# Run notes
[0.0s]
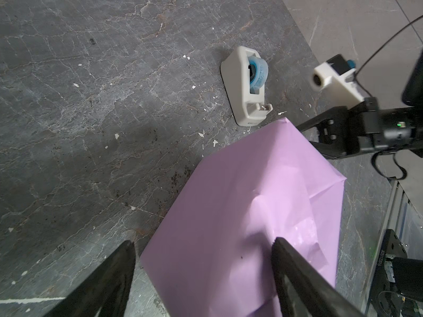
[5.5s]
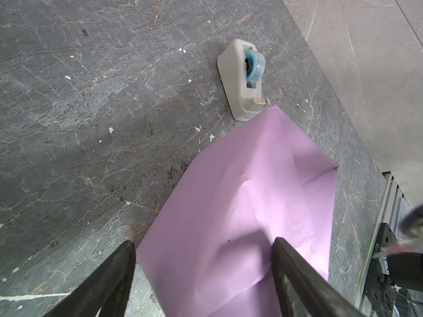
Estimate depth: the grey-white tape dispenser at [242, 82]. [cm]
27.7 centimeters

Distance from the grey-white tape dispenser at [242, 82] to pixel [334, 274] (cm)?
34.5 centimeters

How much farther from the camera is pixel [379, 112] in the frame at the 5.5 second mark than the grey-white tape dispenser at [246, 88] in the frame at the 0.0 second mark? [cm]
26.7 centimeters

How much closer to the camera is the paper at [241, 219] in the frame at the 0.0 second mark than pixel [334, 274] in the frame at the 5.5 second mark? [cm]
23.2 centimeters

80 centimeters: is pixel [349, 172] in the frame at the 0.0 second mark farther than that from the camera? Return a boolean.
false

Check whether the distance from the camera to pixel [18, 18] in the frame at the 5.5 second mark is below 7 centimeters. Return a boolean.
false

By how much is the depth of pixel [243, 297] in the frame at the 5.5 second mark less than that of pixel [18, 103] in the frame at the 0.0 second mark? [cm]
7.9 centimeters

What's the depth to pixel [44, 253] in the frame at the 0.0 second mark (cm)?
14.5 centimeters

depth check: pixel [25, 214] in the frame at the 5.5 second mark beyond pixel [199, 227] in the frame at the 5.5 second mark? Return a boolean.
true

